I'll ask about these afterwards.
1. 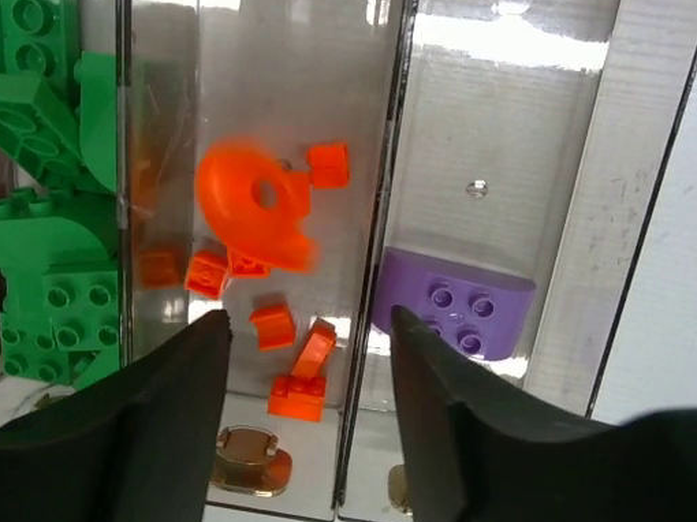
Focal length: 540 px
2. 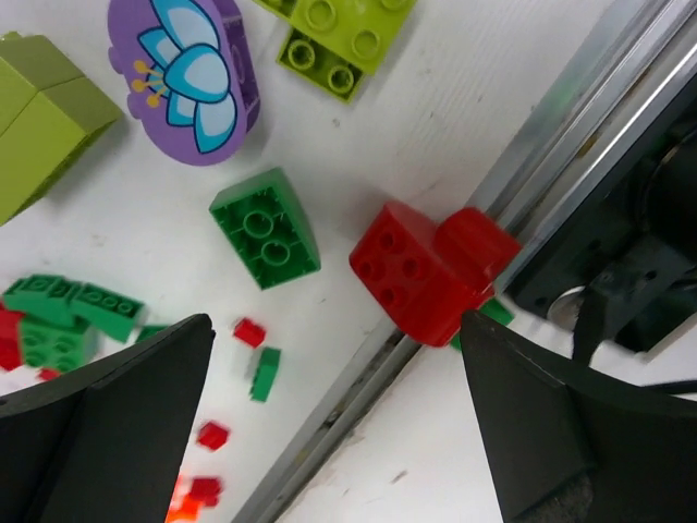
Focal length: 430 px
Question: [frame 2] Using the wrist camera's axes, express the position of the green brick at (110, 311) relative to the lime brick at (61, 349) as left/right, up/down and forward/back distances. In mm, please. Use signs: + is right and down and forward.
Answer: [29, -21, -3]

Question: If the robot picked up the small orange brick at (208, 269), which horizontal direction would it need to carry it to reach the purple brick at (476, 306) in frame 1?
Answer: right

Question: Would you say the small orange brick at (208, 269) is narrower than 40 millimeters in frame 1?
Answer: yes

